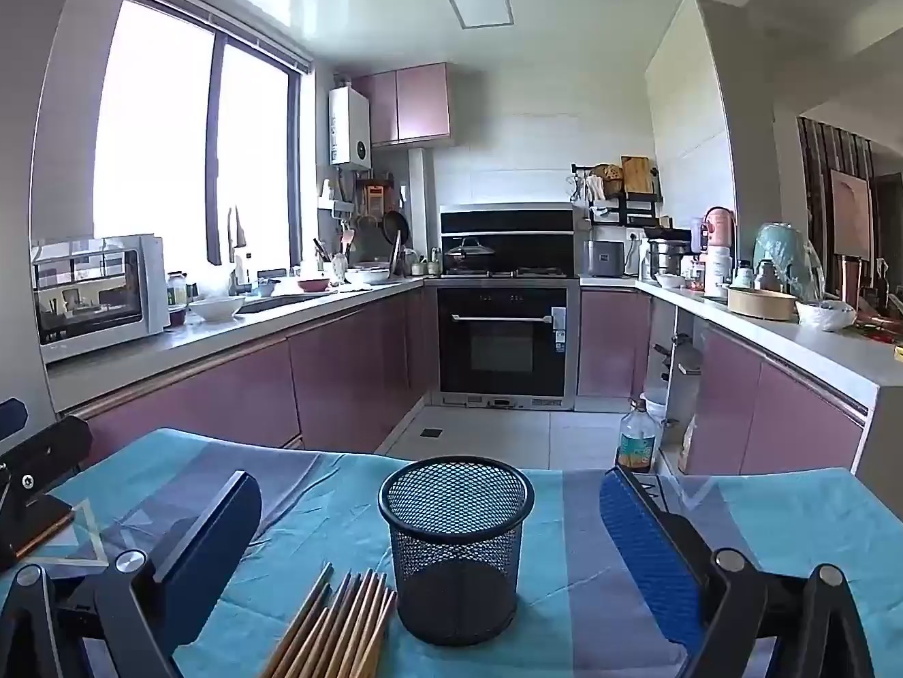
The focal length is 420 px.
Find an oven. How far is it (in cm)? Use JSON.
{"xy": [507, 337], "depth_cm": 238.4}
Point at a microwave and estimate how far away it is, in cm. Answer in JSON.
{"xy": [98, 291], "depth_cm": 70.9}
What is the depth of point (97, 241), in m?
0.685
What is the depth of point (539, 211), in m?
2.543
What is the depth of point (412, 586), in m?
0.211
